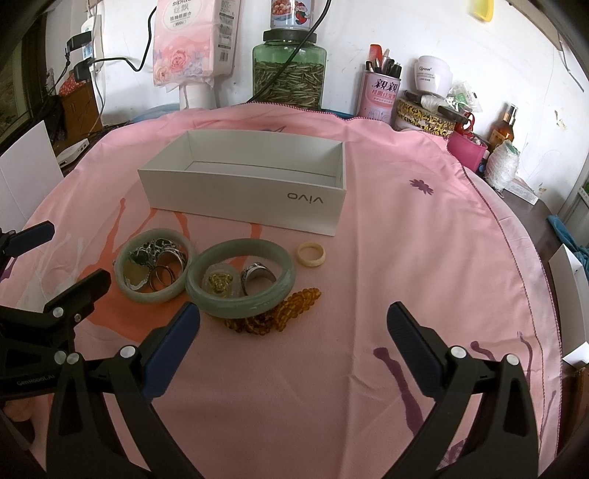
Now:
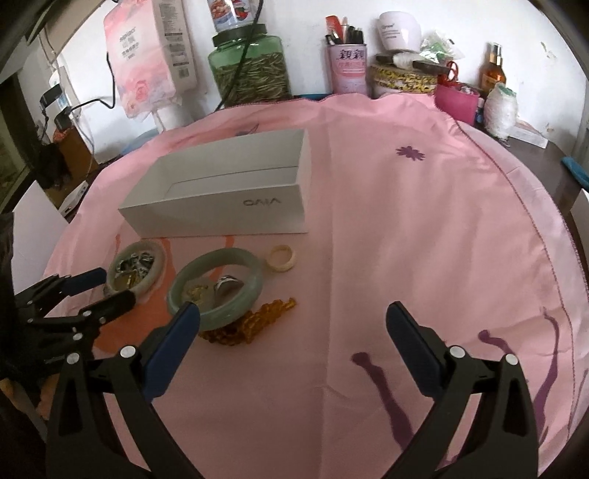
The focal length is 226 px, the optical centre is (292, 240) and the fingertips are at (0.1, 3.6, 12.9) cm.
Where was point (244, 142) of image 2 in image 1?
[281, 138]
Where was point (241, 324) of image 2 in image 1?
[275, 312]
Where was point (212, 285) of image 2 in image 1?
[238, 272]
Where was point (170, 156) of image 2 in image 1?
[199, 132]
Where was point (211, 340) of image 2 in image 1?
[239, 329]
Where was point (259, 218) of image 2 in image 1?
[292, 213]
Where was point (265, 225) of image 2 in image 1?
[296, 221]
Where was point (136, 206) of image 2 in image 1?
[159, 172]
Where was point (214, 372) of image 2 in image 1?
[239, 360]
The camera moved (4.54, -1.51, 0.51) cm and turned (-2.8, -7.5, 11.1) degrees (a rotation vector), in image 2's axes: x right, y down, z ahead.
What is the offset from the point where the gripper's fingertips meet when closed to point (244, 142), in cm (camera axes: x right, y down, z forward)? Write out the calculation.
In image 1: (281, 138)
Lens distortion: small
With the camera's turn undone = (281, 138) rotated by (2.8, 7.5, -11.1) degrees = (290, 126)
Shift in x = 290 − 244 = 46 px
Pixels from centre = 290 − 292 = -2 px
Depth = (focal length × move right − pixels from centre × move ahead) / shift = (226 × 4.54 − (-2) × 0.51) / 46 = (1026.04 − (-1.02)) / 46 = 1027.06 / 46 = 22.3 cm
Right of the camera ≈ -5.1 cm
Down from the camera ≈ -10.6 cm
Offset = (right, down, depth) − fingertips = (-5.1, -10.6, 22.3) − (0.1, 3.6, 12.9) = (-5.2, -14.2, 9.4) cm
If I closed now, would that point be between the fingertips? no
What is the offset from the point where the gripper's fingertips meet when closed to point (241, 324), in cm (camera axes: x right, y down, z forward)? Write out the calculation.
In image 1: (275, 312)
Lens distortion: small
With the camera's turn undone = (275, 312) rotated by (2.8, 7.5, -11.1) degrees = (317, 299)
Shift in x = 317 − 241 = 76 px
Pixels from centre = 317 − 292 = 25 px
Depth = (focal length × move right − pixels from centre × move ahead) / shift = (226 × 4.54 − 25 × 0.51) / 76 = (1026.04 − 12.75) / 76 = 1013.29 / 76 = 13.3 cm
Right of the camera ≈ -3.3 cm
Down from the camera ≈ 5.3 cm
Offset = (right, down, depth) − fingertips = (-3.3, 5.3, 13.3) − (0.1, 3.6, 12.9) = (-3.4, 1.7, 0.4) cm
If I closed now, would that point be between the fingertips? maybe
